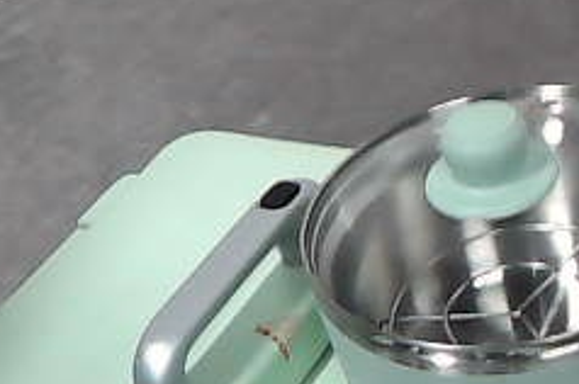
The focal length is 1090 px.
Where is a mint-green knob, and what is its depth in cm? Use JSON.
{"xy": [495, 168], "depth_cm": 40.2}
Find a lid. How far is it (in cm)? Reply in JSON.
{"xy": [526, 224], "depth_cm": 42.3}
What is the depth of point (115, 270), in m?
0.574
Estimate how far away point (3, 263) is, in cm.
77.2
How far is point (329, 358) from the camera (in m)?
0.521
